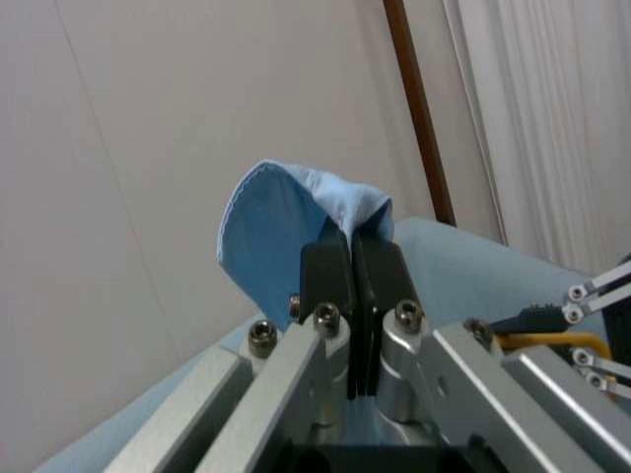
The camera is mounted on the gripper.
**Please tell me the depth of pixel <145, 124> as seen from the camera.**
~622 millimetres.

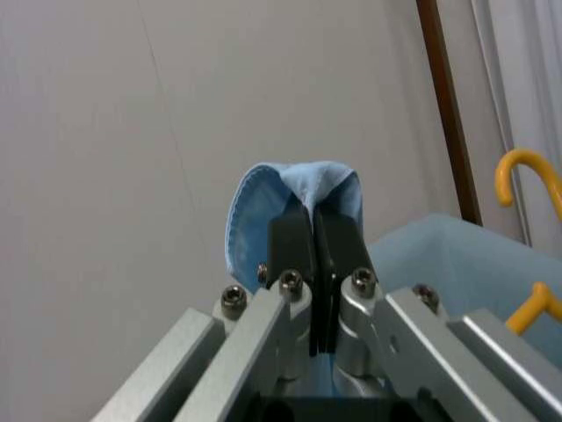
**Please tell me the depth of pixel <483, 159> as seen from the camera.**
~1006 millimetres.

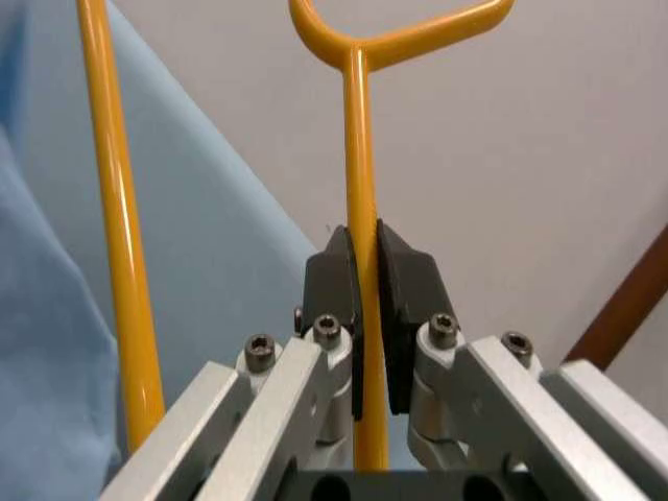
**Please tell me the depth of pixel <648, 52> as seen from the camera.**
~689 millimetres.

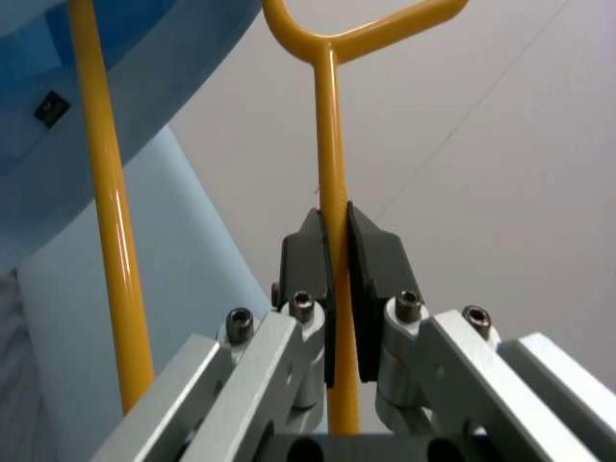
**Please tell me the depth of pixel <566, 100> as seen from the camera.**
~667 millimetres.

